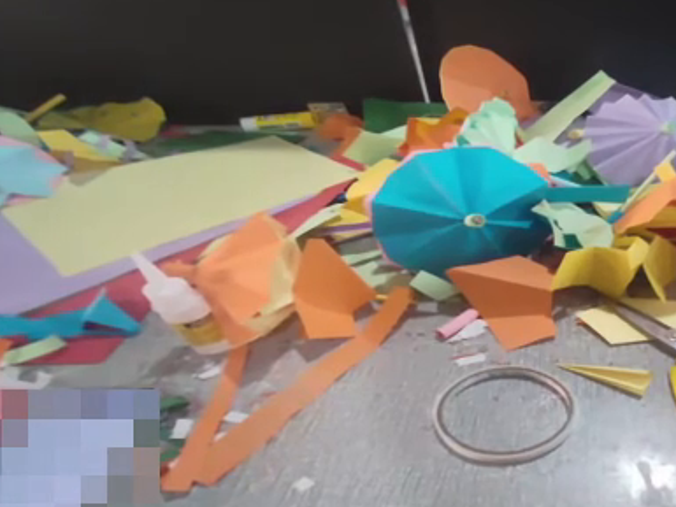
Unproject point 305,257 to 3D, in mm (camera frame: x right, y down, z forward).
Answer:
(-19, 5, 425)

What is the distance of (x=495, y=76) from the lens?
2.267 feet

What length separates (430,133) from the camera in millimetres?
578

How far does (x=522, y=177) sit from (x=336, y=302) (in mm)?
181

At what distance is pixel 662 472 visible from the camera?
0.830 feet

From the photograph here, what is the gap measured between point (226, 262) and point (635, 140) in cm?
35.3

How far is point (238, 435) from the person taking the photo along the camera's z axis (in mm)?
373

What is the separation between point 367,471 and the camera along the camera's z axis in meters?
0.32

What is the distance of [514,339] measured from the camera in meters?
0.38

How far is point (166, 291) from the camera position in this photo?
0.42 m

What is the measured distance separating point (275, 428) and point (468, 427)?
0.389 ft

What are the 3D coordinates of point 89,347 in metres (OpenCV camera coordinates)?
(-0.170, 0.097, 0.504)

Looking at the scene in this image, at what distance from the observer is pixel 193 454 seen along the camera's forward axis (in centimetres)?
36.6

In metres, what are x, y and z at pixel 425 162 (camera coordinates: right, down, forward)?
(0.062, -0.087, 0.435)

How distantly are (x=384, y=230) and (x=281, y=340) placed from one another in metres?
0.13

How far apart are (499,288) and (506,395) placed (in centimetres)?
10.8

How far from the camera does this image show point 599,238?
0.40 meters
